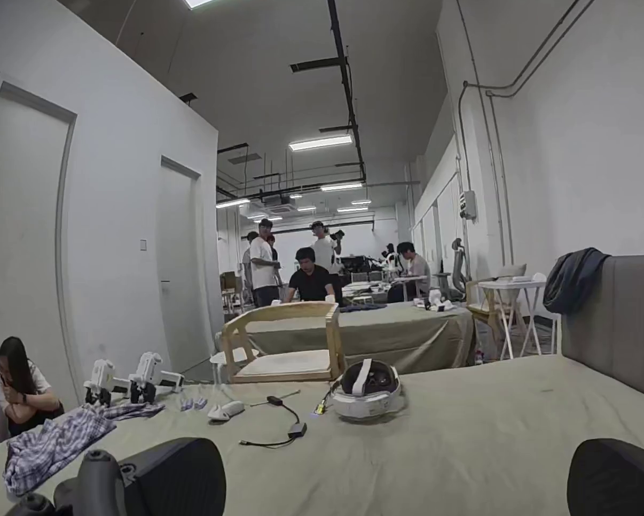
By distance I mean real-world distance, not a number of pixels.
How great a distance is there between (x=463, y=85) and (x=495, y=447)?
472.3cm

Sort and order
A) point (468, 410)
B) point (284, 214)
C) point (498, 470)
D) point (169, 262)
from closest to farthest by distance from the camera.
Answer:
point (498, 470), point (468, 410), point (169, 262), point (284, 214)

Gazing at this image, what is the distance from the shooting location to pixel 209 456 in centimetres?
9.0

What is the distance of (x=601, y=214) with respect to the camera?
6.141ft

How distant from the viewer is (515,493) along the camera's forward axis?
31.1 centimetres

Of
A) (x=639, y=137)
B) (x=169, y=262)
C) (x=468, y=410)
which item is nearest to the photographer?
(x=468, y=410)

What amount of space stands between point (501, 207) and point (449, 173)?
1.851 m

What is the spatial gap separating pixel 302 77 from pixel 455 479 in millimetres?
6899

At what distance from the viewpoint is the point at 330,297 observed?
335.9cm

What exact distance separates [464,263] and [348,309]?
2169mm

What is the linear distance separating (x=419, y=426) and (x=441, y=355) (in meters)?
1.525

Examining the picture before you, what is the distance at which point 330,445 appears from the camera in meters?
0.604

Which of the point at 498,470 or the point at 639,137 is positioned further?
the point at 639,137

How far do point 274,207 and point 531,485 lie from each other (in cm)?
813.0

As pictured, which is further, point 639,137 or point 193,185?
point 193,185

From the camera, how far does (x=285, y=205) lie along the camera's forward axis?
802.5 cm

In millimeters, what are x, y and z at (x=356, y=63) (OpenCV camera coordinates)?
(462, -3948, 5407)

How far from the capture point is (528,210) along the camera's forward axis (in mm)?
3274

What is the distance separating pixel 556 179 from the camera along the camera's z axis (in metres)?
2.585

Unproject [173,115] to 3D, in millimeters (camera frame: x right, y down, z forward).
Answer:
(-1783, -1648, 3115)

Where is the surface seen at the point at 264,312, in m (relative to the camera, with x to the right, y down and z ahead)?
(-0.347, 0.309, 1.765)

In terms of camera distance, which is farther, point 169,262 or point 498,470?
point 169,262

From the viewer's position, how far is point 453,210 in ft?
16.246
